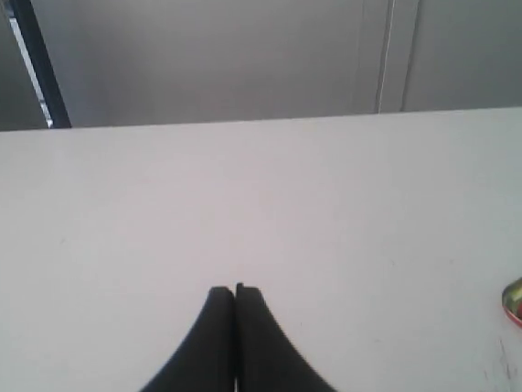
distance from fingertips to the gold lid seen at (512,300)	37.8 centimetres
